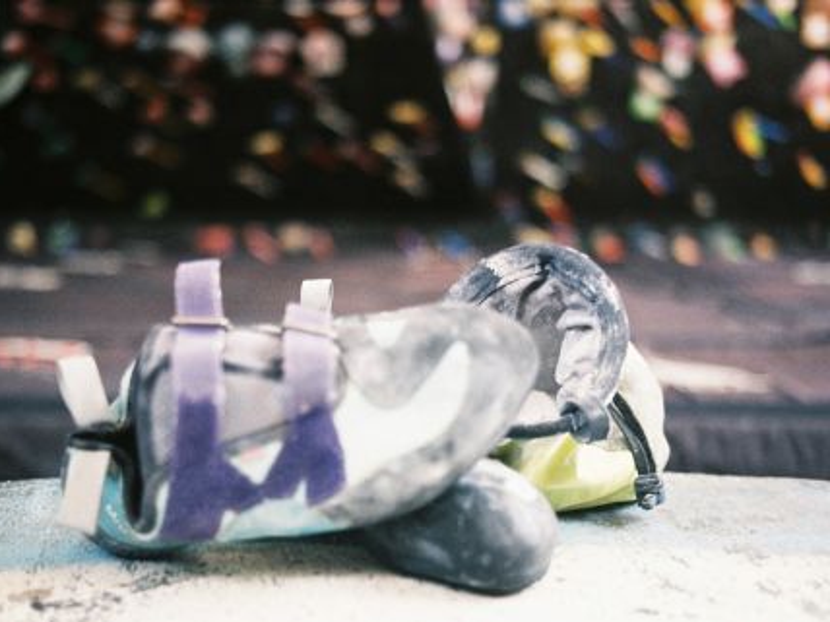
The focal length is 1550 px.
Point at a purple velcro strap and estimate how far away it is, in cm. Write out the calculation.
Position in the image: (200, 413)
Endpoints: (198, 262), (202, 539)
Size in the image = sqrt((202 - 198)^2 + (539 - 262)^2) = 277 px
Physical size: about 13.0 cm
Distance from the camera = focal length * physical size / size in the image = 1550 * 13.0 / 277 = 72.7 cm
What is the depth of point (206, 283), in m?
0.747
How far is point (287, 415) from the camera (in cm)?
72.6
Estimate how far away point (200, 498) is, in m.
0.726
